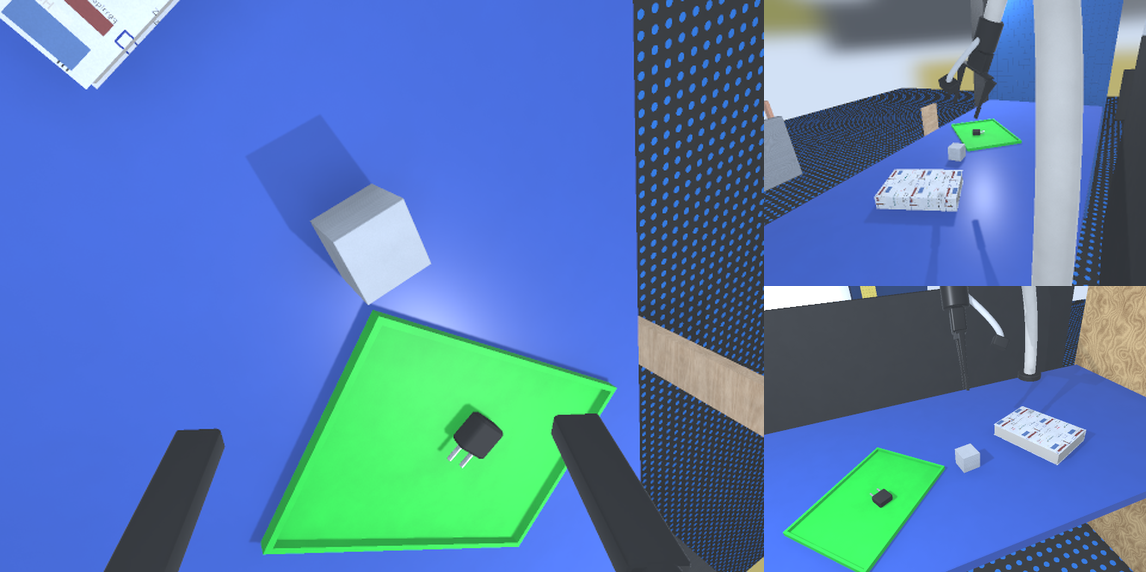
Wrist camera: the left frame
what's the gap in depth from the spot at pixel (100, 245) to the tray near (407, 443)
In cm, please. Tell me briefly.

14.5 cm.

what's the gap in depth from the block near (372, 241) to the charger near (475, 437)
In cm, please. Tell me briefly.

13.9 cm.

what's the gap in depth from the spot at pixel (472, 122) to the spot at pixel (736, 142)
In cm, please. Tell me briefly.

127.2 cm.

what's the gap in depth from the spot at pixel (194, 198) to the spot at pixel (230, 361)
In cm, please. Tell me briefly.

4.4 cm.

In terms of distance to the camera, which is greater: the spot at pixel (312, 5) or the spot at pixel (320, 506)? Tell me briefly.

The spot at pixel (320, 506) is deeper.

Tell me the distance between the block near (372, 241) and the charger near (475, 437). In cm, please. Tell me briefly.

Estimated: 22.4 cm.

